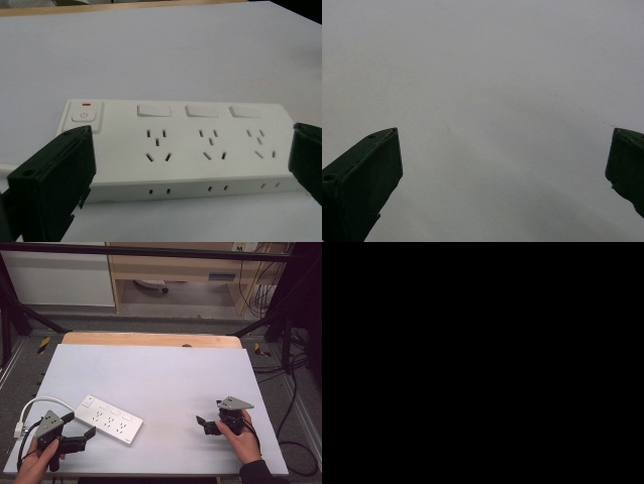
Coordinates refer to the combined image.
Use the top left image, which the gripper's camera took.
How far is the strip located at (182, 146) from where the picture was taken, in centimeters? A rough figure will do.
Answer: 17 cm
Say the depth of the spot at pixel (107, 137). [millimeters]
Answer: 169 mm
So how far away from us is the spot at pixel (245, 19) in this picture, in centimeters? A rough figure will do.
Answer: 48 cm
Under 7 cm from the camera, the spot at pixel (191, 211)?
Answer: No
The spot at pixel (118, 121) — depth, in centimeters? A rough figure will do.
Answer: 18 cm
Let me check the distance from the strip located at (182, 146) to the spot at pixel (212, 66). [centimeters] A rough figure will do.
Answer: 18 cm
